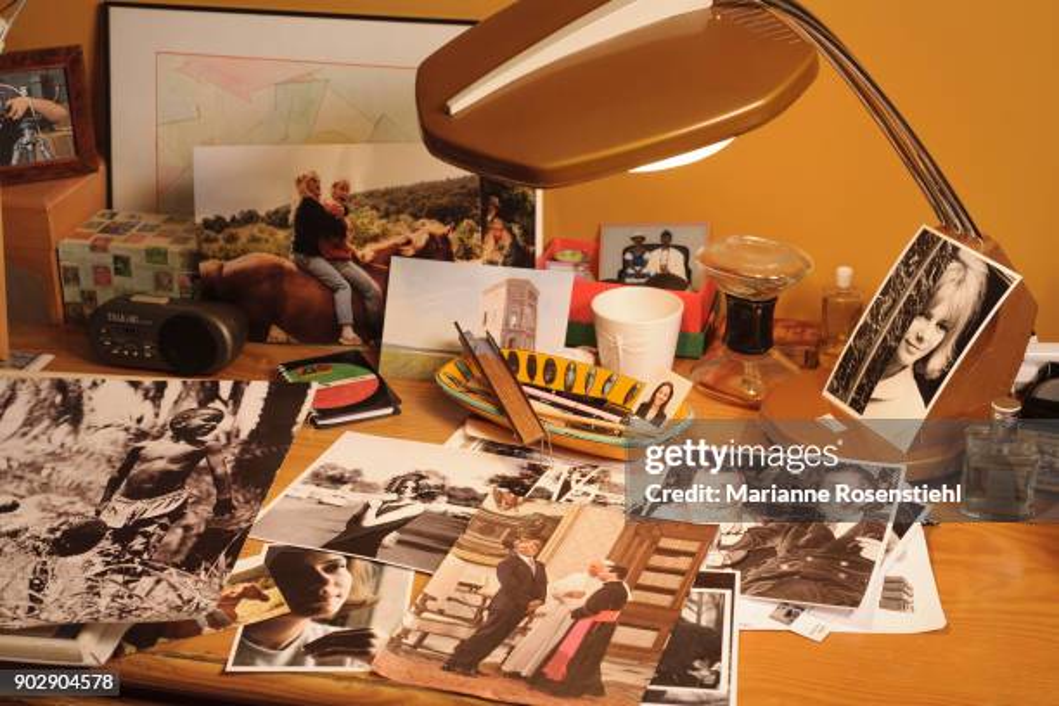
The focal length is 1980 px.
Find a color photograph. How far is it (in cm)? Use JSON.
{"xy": [341, 232], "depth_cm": 168.5}
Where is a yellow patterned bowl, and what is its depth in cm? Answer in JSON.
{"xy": [570, 386], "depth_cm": 159.4}
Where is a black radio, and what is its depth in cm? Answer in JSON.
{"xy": [166, 334], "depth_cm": 165.1}
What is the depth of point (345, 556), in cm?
142.1
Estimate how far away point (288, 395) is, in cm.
158.3
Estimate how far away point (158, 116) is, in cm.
173.1
